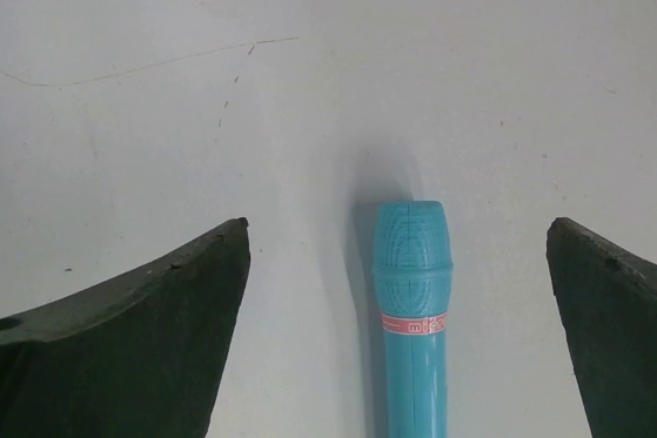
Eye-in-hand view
Query: How far am I from the microphone at pixel (411, 269), measured at the fingertips?
Result: The gap between the jaw tips and the microphone at pixel (411, 269) is about 12.1 cm.
